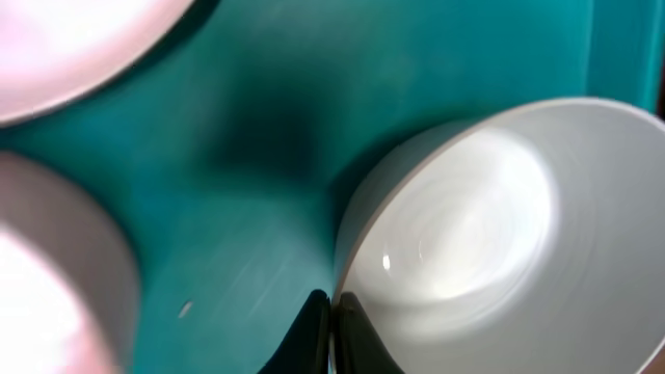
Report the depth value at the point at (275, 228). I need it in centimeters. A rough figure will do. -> I'd say 12 cm.
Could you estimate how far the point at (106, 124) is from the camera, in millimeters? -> Roughly 104 mm.
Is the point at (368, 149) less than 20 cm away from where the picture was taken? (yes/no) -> yes
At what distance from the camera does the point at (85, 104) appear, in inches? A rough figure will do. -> About 4 in from the camera.
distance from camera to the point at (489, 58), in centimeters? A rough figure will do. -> Looks like 12 cm.
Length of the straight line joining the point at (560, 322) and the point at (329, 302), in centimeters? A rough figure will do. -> That's roughly 10 cm.
